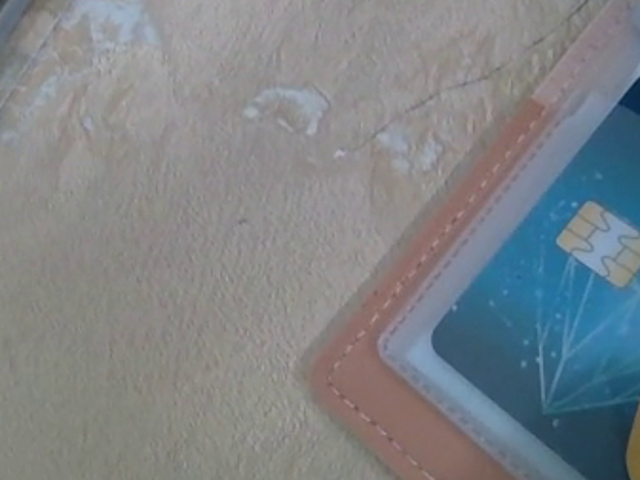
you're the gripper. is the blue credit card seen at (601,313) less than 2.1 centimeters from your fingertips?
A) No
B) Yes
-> A) No
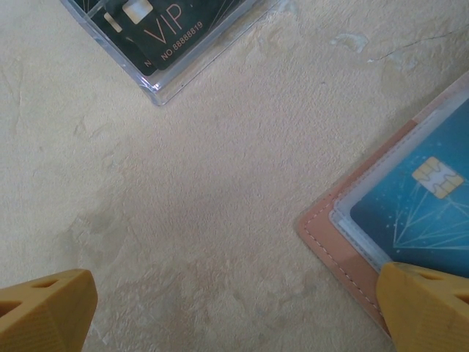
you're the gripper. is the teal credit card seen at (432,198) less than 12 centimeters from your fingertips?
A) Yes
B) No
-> A) Yes
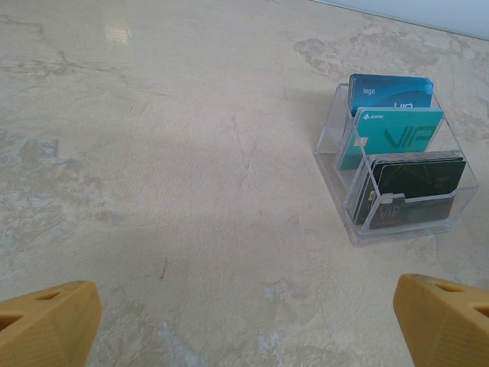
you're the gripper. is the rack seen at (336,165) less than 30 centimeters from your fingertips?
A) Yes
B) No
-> A) Yes
